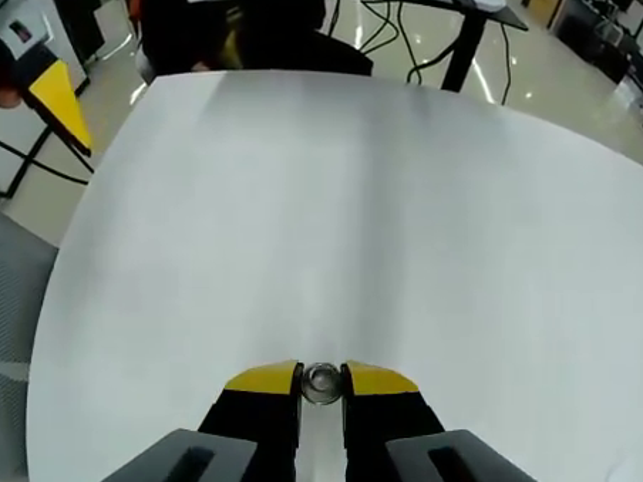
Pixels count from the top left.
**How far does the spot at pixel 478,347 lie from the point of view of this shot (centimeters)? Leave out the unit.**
19.1

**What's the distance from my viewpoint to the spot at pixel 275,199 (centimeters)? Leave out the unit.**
23.9

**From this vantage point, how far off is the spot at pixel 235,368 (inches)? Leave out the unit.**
7.2

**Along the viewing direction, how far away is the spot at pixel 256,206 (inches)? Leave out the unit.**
9.3

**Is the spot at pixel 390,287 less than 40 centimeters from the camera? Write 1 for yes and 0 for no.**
1

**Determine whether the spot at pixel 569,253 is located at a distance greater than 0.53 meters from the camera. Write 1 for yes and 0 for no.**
0

